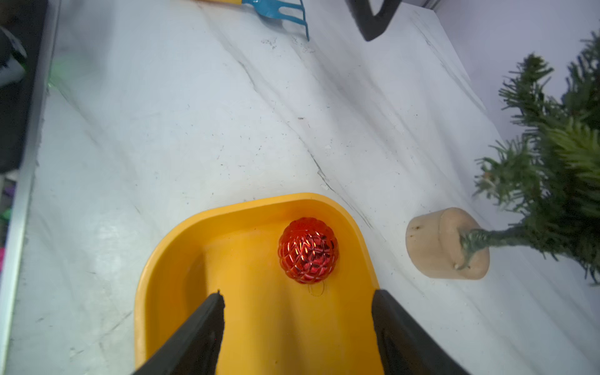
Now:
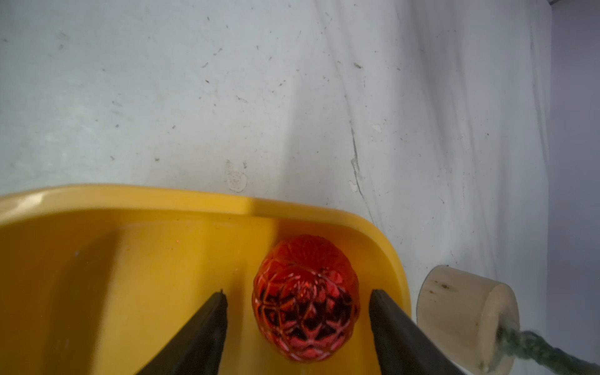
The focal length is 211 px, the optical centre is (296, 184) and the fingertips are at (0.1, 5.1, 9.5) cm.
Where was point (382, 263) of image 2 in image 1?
[339, 216]
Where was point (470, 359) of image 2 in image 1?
[446, 265]
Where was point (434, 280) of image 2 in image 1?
[411, 227]
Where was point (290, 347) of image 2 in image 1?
[302, 269]
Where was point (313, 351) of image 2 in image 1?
[314, 268]
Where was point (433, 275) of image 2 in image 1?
[410, 225]
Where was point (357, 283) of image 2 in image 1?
[331, 230]
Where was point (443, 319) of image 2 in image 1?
[423, 249]
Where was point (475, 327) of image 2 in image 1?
[438, 242]
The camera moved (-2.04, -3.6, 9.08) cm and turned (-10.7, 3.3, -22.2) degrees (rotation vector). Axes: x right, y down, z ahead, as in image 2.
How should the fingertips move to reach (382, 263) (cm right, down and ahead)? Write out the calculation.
In image 1: (339, 216)
Lens distortion: small
Without the rotation = (339, 216) rotated by (10.7, -3.3, 22.2) degrees = (319, 188)
Disparity in y = 188 - 263 = -75 px
Pixels from centre = 188 - 184 = 4 px
Depth = (focal length · move down - pixels from centre · move ahead) / disparity = (211 · (-3.6) - 4 · 9.08) / (-75) = (-759.6 - 36.32) / (-75) = -795.92 / (-75) = 10.6 cm
Right of the camera ≈ 4.3 cm
Down from the camera ≈ 3.7 cm
From the fingertips = (right, down, depth) - fingertips = (4.3, 3.7, 10.6) - (0.1, 5.1, 9.5) = (4.2, -1.4, 1.1) cm
Between the fingers? no
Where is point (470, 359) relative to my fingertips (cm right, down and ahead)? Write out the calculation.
In image 1: (446, 265)
Lens distortion: small
Without the rotation = (446, 265) rotated by (10.7, -3.3, 22.2) degrees = (389, 264)
Disparity in y = 264 - 359 = -95 px
Pixels from centre = 264 - 184 = 80 px
Depth = (focal length · move down - pixels from centre · move ahead) / disparity = (211 · (-3.6) - 80 · 9.08) / (-95) = (-759.6 - 726.4) / (-95) = -1486 / (-95) = 15.6 cm
Right of the camera ≈ 12.9 cm
Down from the camera ≈ 12.1 cm
From the fingertips = (right, down, depth) - fingertips = (12.9, 12.1, 15.6) - (0.1, 5.1, 9.5) = (12.8, 7.0, 6.1) cm
Between the fingers? no
